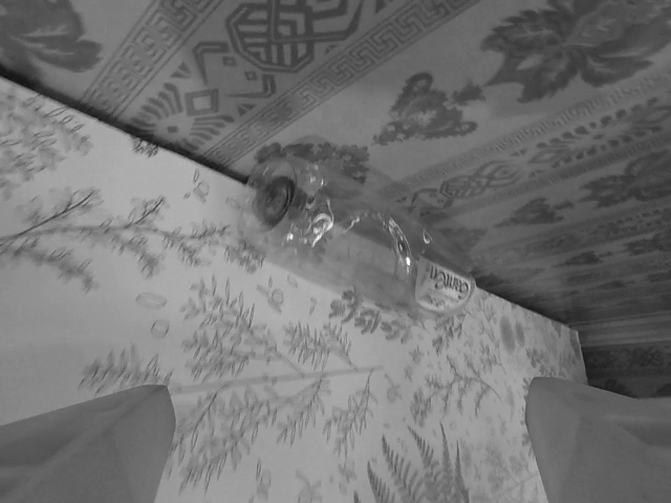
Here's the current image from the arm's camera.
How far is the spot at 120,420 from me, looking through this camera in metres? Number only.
0.075

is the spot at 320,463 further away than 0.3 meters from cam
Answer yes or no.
No

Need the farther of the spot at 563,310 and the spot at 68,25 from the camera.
spot at 563,310

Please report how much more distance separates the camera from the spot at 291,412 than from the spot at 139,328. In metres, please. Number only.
0.044

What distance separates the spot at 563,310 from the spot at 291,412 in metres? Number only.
0.548

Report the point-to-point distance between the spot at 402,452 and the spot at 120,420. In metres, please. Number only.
0.218

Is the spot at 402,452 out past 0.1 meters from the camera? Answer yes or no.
Yes

